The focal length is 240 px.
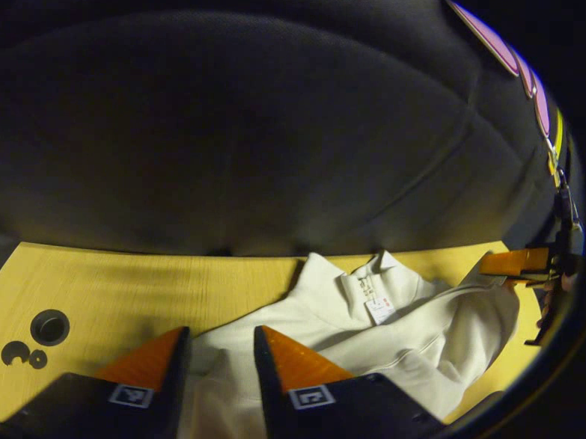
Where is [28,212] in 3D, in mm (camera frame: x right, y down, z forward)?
(-249, -10, 124)

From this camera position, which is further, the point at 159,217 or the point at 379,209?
the point at 379,209

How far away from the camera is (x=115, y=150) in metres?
0.103

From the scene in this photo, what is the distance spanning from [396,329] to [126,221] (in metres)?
0.306

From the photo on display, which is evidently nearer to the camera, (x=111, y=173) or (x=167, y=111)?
(x=167, y=111)

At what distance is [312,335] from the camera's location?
21.0 cm

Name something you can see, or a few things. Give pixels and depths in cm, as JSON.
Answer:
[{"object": "desk", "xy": [105, 294], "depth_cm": 17.7}, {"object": "white garment", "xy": [346, 322], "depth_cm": 23.0}]

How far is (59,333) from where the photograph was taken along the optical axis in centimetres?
11.9

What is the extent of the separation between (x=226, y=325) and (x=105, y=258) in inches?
6.60

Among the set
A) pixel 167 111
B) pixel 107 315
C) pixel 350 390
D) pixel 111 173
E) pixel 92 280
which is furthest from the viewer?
pixel 92 280

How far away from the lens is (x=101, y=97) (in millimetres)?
72

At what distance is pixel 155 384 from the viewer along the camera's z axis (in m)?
0.058

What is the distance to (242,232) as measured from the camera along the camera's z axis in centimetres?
21.7

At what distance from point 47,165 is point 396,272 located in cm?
36.9

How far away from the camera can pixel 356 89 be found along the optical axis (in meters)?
0.104

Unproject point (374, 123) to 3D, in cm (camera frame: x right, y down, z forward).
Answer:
(5.1, -6.2, 12.4)

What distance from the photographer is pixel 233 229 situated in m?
0.210

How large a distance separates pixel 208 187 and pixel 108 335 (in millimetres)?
181
